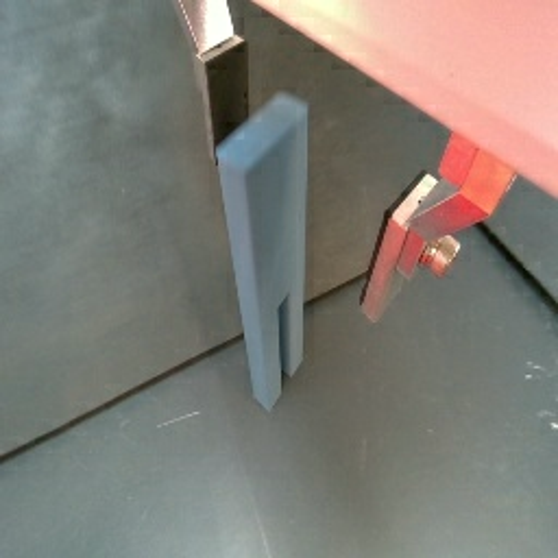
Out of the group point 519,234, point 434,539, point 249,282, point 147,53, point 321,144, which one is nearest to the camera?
point 249,282

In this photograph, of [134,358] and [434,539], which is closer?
[434,539]

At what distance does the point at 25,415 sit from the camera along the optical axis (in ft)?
0.730

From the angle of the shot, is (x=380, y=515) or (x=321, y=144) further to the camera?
(x=321, y=144)

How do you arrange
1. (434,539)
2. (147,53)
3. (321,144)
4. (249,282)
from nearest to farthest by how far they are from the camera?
(249,282) < (434,539) < (147,53) < (321,144)

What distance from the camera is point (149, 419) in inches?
9.27

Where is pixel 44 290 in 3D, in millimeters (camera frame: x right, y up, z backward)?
(-147, -5, -218)

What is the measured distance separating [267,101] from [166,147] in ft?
0.249

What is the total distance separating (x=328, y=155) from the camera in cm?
26.3

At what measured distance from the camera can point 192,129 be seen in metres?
0.235

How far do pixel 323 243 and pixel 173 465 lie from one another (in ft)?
0.525

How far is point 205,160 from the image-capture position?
0.784 ft

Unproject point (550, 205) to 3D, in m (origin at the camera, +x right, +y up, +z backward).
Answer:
(0.220, 0.045, -0.268)

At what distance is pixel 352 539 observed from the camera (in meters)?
0.195

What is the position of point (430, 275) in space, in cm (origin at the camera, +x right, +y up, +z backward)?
(13.3, 0.4, -28.6)

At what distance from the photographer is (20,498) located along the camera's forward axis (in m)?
0.214

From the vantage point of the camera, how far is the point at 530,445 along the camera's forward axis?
215mm

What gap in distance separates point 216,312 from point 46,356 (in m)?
0.113

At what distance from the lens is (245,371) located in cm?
25.1

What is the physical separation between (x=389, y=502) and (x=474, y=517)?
0.048 m

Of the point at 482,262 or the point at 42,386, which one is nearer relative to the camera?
the point at 42,386

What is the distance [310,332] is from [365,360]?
43mm

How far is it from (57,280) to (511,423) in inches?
12.01
